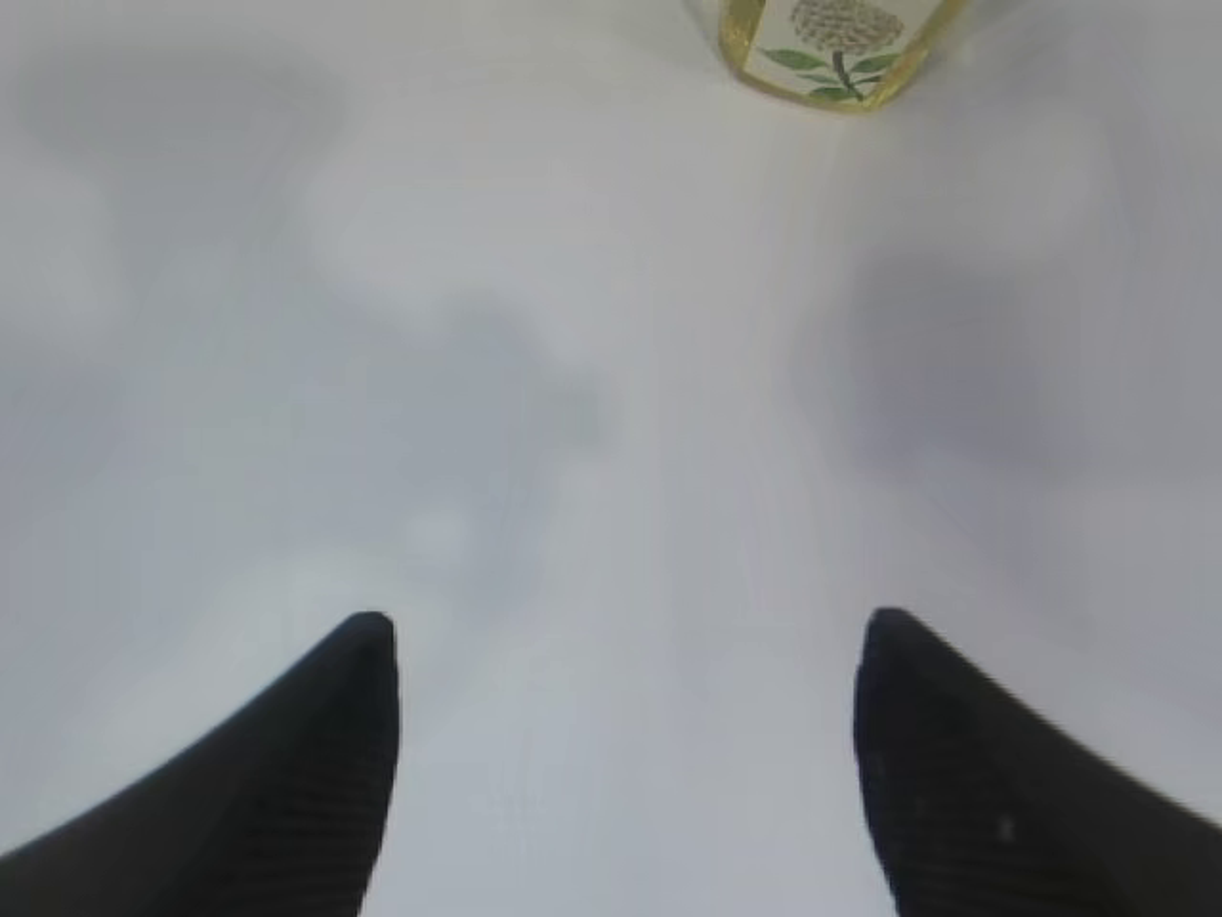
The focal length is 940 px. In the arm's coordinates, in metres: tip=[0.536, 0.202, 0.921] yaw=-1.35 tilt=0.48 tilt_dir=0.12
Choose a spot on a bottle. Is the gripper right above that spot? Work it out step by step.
Bottle: at (842, 56)
Spot straight below the gripper: (592, 593)
Offset right in the picture ≈ 0.066 m
Offset up in the picture ≈ 0.146 m
Picture right, in the arm's axes = (cos(yaw), sin(yaw)) = (cos(-1.35), sin(-1.35)) = (0.219, -0.976)
Picture up, in the arm's axes = (-sin(yaw), cos(yaw)) = (0.976, 0.219)
Move = offset right × picture right + offset up × picture up = 0.066 × (0.219, -0.976) + 0.146 × (0.976, 0.219) = (0.157, -0.032) m
Target = tip + move = (0.536, 0.202) + (0.157, -0.032) = (0.693, 0.170) m
Distance to move = √(0.157² + (-0.032)²) = 0.160 m
Lined up (within 0.02 m)? 0.160 ≥ 0.02, so no
